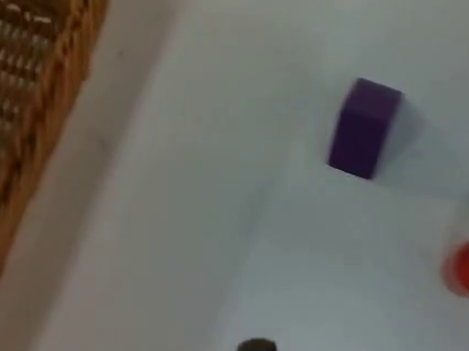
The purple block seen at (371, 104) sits 38 cm from the camera.
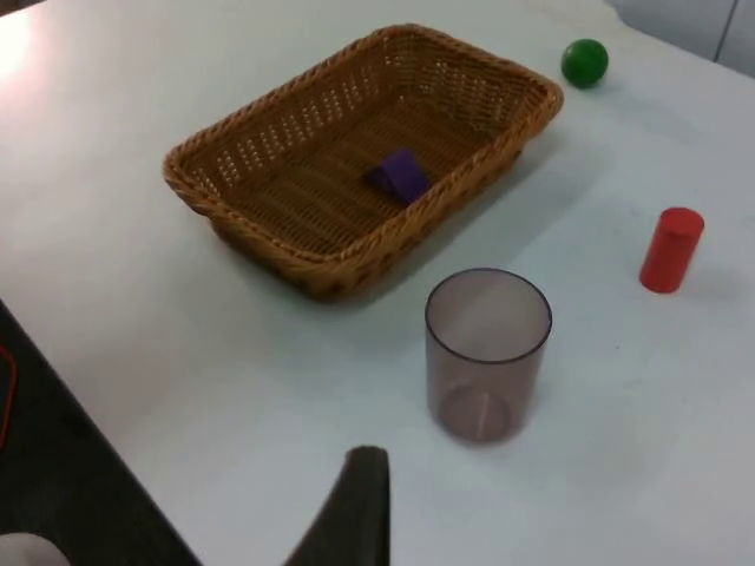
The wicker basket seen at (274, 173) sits 62 cm from the camera.
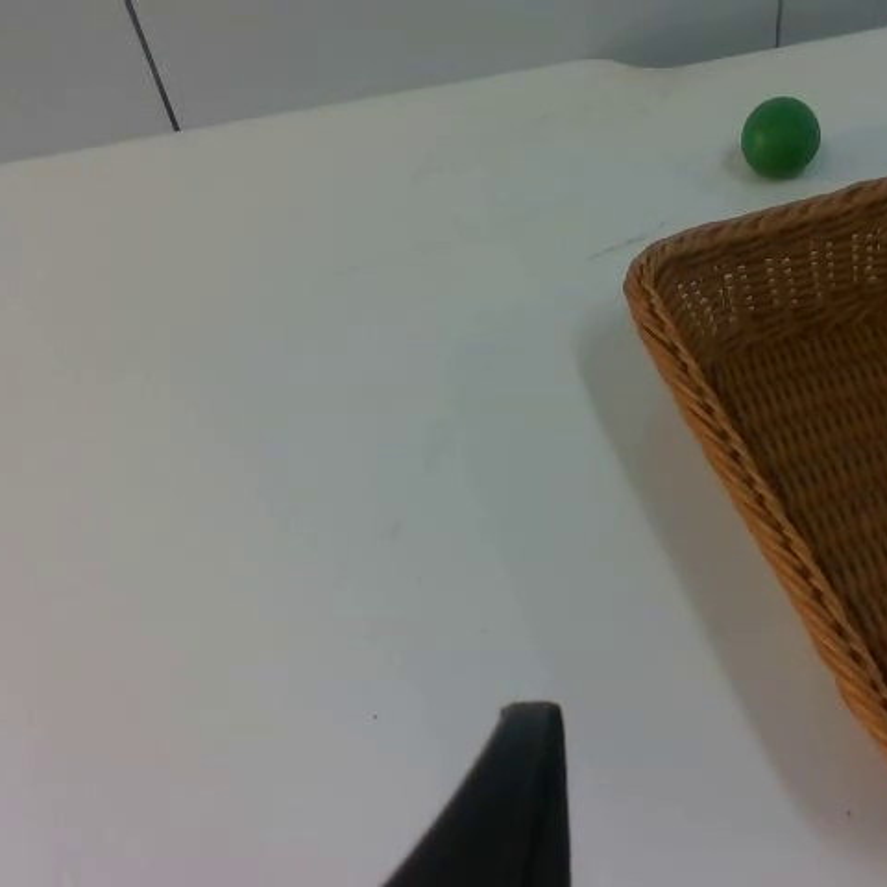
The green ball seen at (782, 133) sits 64 cm from the camera.
